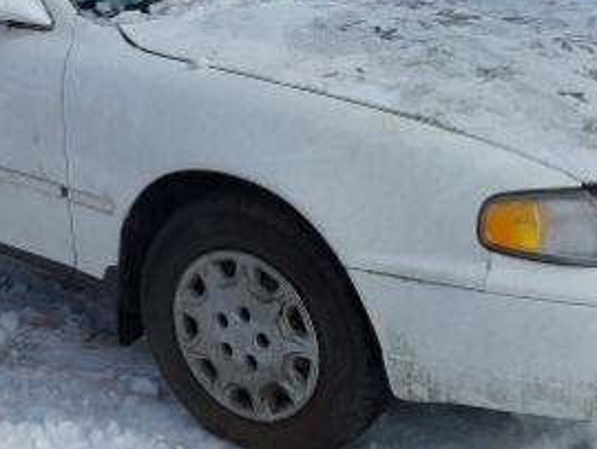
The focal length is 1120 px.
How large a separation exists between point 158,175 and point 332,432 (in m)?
0.74

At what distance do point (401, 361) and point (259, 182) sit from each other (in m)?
0.50

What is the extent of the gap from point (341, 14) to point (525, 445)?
1.21m

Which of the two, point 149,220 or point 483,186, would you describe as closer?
point 483,186

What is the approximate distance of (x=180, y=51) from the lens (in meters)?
2.78

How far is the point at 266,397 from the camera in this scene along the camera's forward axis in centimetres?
277

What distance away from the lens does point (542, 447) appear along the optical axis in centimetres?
282

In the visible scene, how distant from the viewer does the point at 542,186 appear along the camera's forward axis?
7.45 feet

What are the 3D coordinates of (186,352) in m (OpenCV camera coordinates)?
(-0.28, 0.32, 2.88)

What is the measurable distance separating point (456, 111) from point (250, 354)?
0.79 meters

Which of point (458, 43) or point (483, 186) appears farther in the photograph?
point (458, 43)

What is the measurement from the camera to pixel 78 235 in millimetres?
3012

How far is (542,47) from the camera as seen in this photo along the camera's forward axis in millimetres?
2782

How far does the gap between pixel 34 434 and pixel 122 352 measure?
501mm

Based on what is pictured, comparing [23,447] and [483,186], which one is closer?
[483,186]

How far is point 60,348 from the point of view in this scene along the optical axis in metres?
3.48

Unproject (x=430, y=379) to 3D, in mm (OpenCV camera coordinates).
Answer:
(284, 333, 2450)

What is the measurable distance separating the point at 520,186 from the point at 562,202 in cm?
9

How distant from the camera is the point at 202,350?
285 cm

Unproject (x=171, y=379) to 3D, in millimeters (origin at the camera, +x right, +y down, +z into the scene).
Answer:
(-332, 402, 2956)

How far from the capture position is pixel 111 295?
3.01m
